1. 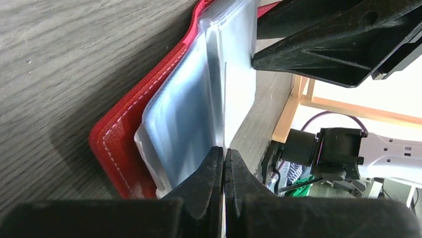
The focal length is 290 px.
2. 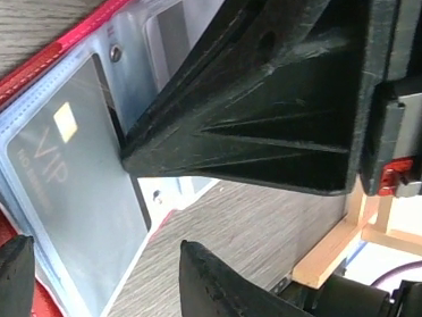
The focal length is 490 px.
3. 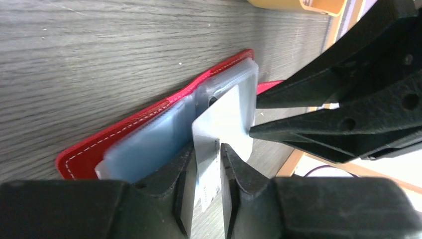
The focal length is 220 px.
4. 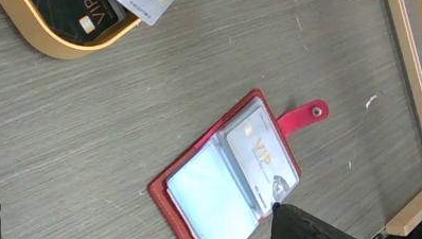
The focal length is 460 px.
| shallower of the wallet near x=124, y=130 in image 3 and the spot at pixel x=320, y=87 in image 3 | the wallet near x=124, y=130 in image 3 |
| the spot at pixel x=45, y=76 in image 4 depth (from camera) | 31.9 cm |
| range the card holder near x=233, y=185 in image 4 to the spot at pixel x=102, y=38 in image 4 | 17.3 cm |
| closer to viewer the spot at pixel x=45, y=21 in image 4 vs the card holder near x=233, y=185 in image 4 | the spot at pixel x=45, y=21 in image 4 |
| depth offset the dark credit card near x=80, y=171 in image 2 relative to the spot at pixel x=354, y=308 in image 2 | -28.2 cm |
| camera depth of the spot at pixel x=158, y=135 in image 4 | 37.8 cm |
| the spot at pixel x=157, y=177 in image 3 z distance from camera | 8.5 cm |
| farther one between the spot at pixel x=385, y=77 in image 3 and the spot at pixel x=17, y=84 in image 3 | the spot at pixel x=385, y=77 in image 3 |
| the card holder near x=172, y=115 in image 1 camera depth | 11.9 cm |
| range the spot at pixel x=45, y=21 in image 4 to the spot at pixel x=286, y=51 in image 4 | 26.8 cm |
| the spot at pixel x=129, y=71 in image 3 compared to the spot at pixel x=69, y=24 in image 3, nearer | the spot at pixel x=69, y=24 in image 3 |
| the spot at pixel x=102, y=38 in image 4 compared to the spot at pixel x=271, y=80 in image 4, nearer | the spot at pixel x=102, y=38 in image 4 |
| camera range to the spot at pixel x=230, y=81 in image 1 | 17.3 cm |
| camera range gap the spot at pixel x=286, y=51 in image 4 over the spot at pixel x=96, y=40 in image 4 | 16.7 cm |
